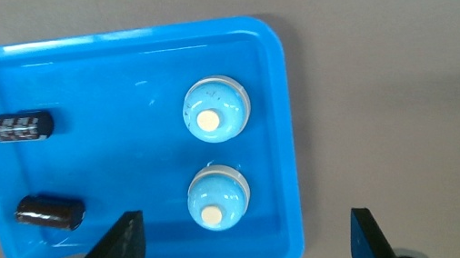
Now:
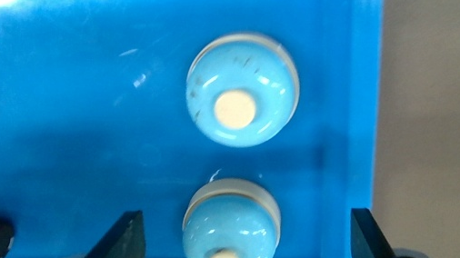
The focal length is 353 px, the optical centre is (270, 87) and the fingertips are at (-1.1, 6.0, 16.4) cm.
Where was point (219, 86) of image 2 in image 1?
[199, 108]
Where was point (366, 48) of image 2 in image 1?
[278, 82]
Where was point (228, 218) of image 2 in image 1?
[214, 187]
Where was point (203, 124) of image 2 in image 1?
[192, 130]
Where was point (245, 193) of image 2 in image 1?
[224, 173]
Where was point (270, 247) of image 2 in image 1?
[241, 206]
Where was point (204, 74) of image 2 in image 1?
[190, 102]
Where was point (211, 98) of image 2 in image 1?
[195, 115]
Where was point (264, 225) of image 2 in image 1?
[236, 192]
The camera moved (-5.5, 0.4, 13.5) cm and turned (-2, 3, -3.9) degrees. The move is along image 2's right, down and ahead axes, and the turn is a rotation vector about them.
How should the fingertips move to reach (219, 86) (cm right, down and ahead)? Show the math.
Match in image 1: (199, 108)
Lens distortion: small
Without the rotation = (199, 108) rotated by (2, -3, 3.9) degrees = (179, 90)
Disparity in x = 179 - 219 = -40 px
Pixels from centre = 179 - 270 = -91 px
Depth = (focal length * move right - pixels from centre * move ahead) / disparity = (353 * (-5.5) - (-91) * 13.5) / (-40) = (-1941.5 - (-1228.5)) / (-40) = -713 / (-40) = 17.8 cm
Right of the camera = (x - centre x) * depth / focal length = (219 - 270) * 17.8 / 353 = -2.6 cm
Down from the camera = (y - centre y) * depth / focal length = (86 - 87) * 17.8 / 353 = -0.1 cm
Offset = (right, down, depth) - fingertips = (-2.6, -0.1, 17.8) - (-1.1, 6.0, 16.4) = (-1.5, -6.1, 1.4) cm
Between the fingers? no
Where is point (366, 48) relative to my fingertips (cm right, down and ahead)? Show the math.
Match in image 1: (278, 82)
Lens distortion: small
Without the rotation = (278, 82) rotated by (2, -3, 3.9) degrees = (260, 70)
Disparity in x = 260 - 366 = -106 px
Pixels from centre = 260 - 270 = -10 px
Depth = (focal length * move right - pixels from centre * move ahead) / disparity = (353 * (-5.5) - (-10) * 13.5) / (-106) = (-1941.5 - (-135)) / (-106) = -1806.5 / (-106) = 17.0 cm
Right of the camera = (x - centre x) * depth / focal length = (366 - 270) * 17.0 / 353 = 4.6 cm
Down from the camera = (y - centre y) * depth / focal length = (48 - 87) * 17.0 / 353 = -1.9 cm
Offset = (right, down, depth) - fingertips = (4.6, -1.9, 17.0) - (-1.1, 6.0, 16.4) = (5.7, -7.9, 0.6) cm
Between the fingers? no
